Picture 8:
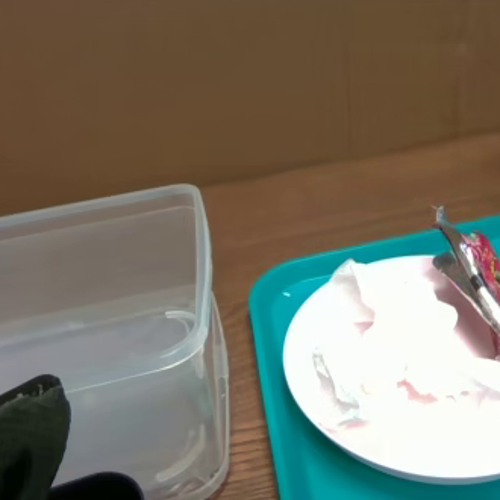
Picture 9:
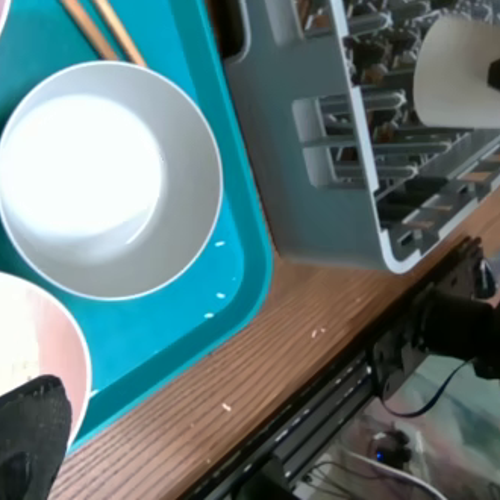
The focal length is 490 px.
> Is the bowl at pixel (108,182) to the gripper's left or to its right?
left
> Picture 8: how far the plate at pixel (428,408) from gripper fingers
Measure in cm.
20.6 centimetres
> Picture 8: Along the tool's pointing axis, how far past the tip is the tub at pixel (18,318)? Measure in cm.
23.6 centimetres
